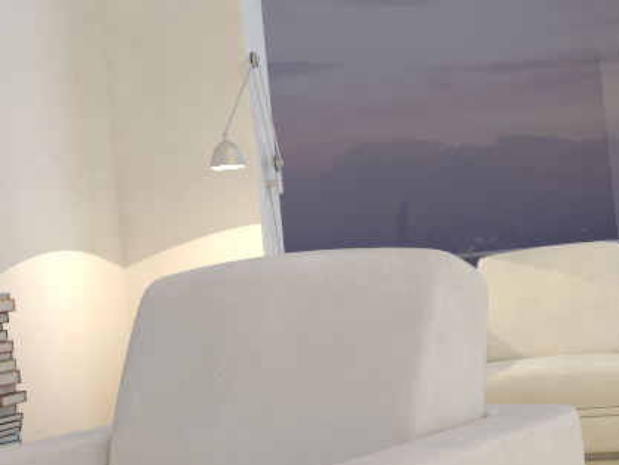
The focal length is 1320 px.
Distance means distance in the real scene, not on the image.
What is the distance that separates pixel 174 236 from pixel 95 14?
44.8 inches

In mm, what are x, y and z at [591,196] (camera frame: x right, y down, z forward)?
(3143, -399, 14773)

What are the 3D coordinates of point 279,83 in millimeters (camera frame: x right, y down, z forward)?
(-301, -1498, 13256)

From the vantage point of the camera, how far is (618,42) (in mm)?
8265

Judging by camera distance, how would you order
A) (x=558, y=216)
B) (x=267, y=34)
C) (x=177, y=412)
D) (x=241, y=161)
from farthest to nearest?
(x=558, y=216)
(x=267, y=34)
(x=241, y=161)
(x=177, y=412)

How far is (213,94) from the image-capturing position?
244 inches

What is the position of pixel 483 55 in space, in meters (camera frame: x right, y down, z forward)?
(1.88, -1.92, 14.31)

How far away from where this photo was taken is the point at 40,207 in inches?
218

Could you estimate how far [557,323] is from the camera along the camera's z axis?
227 inches

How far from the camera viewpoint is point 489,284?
233 inches

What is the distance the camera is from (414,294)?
2.01m

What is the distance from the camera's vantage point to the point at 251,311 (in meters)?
2.16

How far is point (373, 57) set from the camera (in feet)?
45.0

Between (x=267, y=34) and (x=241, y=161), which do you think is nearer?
(x=241, y=161)

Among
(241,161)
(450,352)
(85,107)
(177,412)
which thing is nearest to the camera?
(450,352)

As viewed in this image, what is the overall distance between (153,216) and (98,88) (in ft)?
2.17

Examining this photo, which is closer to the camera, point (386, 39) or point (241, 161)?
point (241, 161)

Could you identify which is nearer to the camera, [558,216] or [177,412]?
[177,412]

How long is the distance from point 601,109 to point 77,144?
1002cm

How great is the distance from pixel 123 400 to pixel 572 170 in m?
12.9

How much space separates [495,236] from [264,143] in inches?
322

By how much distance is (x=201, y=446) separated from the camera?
2.12 m

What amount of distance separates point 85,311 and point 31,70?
109cm
